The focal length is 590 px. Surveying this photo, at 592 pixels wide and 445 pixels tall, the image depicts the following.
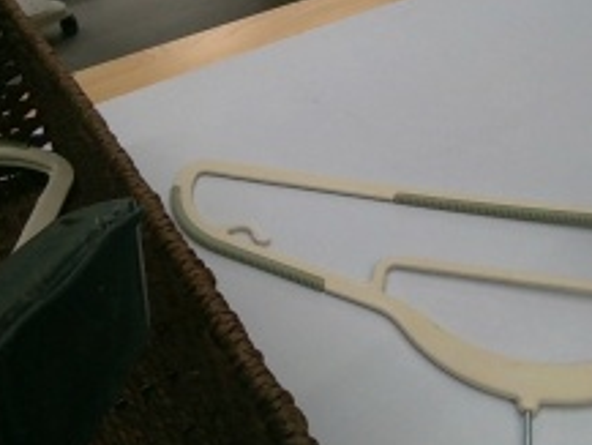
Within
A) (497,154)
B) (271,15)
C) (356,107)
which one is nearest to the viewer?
(497,154)

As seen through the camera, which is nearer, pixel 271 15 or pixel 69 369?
pixel 69 369

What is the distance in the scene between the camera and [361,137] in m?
0.40

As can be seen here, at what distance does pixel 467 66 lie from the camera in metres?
0.45

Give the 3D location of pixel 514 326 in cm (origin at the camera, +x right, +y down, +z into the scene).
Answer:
(10.5, 5.0, 28.0)

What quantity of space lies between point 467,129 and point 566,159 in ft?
0.22

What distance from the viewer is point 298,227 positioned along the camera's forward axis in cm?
33.9

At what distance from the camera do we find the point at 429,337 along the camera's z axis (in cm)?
27.7

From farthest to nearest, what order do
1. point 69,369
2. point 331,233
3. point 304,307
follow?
1. point 331,233
2. point 304,307
3. point 69,369

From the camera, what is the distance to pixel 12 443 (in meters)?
0.07

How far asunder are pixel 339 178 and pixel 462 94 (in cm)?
13.3

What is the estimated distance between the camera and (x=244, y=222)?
0.34m

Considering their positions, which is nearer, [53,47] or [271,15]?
[271,15]

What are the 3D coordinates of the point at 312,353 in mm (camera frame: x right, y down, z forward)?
(8, 60, 278)

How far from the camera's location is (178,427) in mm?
252

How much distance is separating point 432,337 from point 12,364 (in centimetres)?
23.6

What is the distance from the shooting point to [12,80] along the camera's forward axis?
13.43 inches

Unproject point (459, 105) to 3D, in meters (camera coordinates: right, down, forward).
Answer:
(0.118, -0.085, 0.416)

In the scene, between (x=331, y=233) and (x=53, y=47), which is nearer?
(x=331, y=233)

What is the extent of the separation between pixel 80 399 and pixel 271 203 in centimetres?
27.8

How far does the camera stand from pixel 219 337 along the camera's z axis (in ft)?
0.46

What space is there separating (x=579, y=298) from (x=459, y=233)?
7.1 cm
